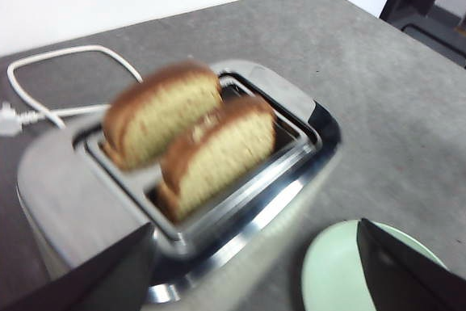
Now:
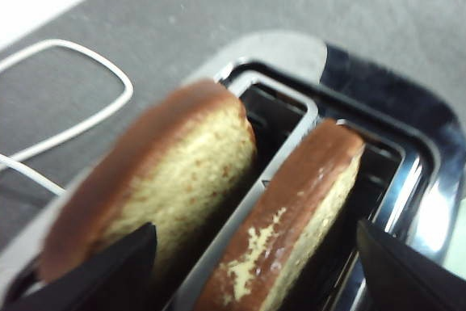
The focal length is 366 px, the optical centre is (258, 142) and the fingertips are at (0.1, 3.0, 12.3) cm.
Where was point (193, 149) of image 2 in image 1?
[188, 91]
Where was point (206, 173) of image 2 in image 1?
[191, 111]
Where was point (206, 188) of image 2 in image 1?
[187, 121]
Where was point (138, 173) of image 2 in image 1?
[163, 83]
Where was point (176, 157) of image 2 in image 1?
[180, 90]
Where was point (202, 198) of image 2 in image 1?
[185, 125]
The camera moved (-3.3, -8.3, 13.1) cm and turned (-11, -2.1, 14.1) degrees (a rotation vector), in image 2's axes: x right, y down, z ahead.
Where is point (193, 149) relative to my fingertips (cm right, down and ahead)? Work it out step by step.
In image 1: (188, 91)
Lens distortion: small
With the camera's turn undone = (188, 91) rotated by (11, 2.1, -14.1) degrees = (180, 36)
Parallax in y = 36 - 149 = -113 px
Pixels from centre = 36 - 142 = -106 px
Depth = (focal length · move down - pixels from centre · move ahead) / parallax = (366 · (-8.3) - (-106) · 13.1) / (-113) = (-3037.8 - (-1388.6)) / (-113) = -1649.2 / (-113) = 14.6 cm
Right of the camera = (x - centre x) · depth / focal length = (193 - 258) · 14.6 / 366 = -2.6 cm
Down from the camera = (y - centre y) · depth / focal length = (149 - 142) · 14.6 / 366 = 0.3 cm
Offset = (right, down, depth) - fingertips = (-2.6, 0.3, 14.6) - (0.1, 3.0, 12.3) = (-2.7, -2.7, 2.3) cm
Between the fingers? no
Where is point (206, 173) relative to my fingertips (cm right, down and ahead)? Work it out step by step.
In image 1: (191, 111)
Lens distortion: small
With the camera's turn undone = (191, 111) rotated by (11, 2.1, -14.1) degrees = (188, 56)
Parallax in y = 56 - 173 = -117 px
Pixels from centre = 56 - 142 = -86 px
Depth = (focal length · move down - pixels from centre · move ahead) / parallax = (366 · (-8.3) - (-86) · 13.1) / (-117) = (-3037.8 - (-1126.6)) / (-117) = -1911.2 / (-117) = 16.3 cm
Right of the camera = (x - centre x) · depth / focal length = (206 - 258) · 16.3 / 366 = -2.3 cm
Down from the camera = (y - centre y) · depth / focal length = (173 - 142) · 16.3 / 366 = 1.4 cm
Offset = (right, down, depth) - fingertips = (-2.3, 1.4, 16.3) - (0.1, 3.0, 12.3) = (-2.4, -1.6, 4.0) cm
Between the fingers? no
